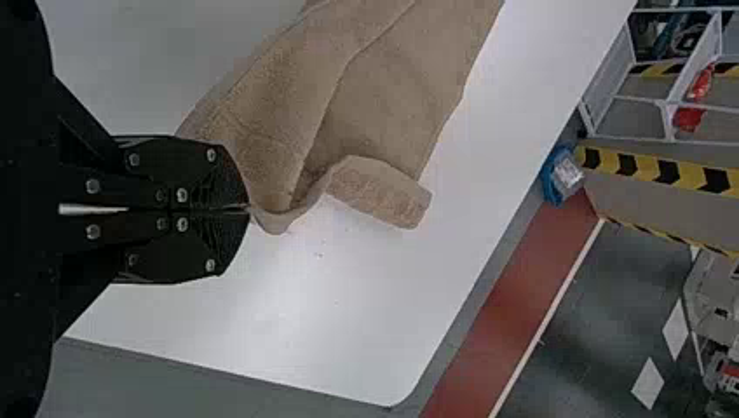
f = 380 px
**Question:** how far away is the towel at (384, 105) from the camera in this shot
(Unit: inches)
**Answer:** About 14.4 in

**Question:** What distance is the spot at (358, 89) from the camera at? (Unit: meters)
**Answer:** About 0.344 m

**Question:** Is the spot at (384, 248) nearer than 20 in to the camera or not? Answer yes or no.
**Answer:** Yes

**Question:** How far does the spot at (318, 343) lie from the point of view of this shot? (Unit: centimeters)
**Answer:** About 40.6 cm

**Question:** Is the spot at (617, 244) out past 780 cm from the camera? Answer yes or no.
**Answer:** No

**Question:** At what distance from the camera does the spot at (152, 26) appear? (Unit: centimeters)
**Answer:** About 24.5 cm

